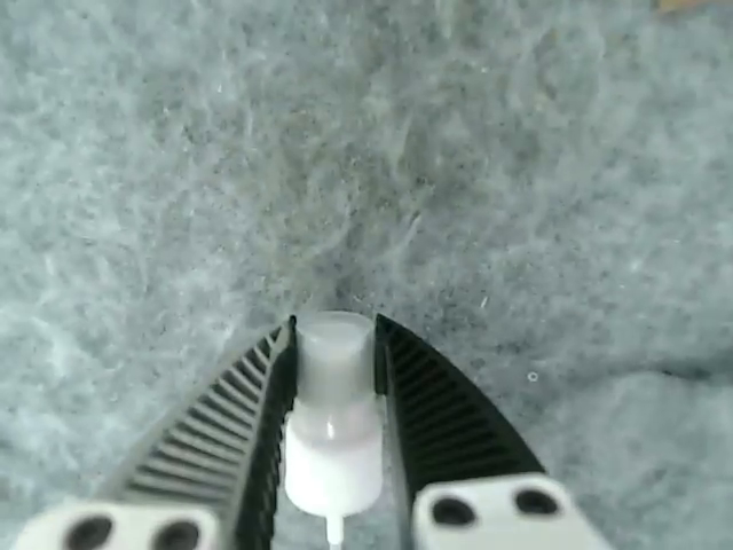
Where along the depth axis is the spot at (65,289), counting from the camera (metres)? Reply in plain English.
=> In camera coordinates, the spot at (65,289) has a depth of 0.130 m.
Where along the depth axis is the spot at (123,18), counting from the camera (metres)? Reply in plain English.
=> In camera coordinates, the spot at (123,18) has a depth of 0.114 m.
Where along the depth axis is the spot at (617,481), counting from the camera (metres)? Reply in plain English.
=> In camera coordinates, the spot at (617,481) has a depth of 0.140 m.
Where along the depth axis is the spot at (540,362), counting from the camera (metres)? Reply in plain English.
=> In camera coordinates, the spot at (540,362) has a depth of 0.132 m.
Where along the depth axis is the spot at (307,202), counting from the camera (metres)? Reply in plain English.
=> In camera coordinates, the spot at (307,202) has a depth of 0.123 m.
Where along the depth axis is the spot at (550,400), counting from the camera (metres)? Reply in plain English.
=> In camera coordinates, the spot at (550,400) has a depth of 0.135 m.
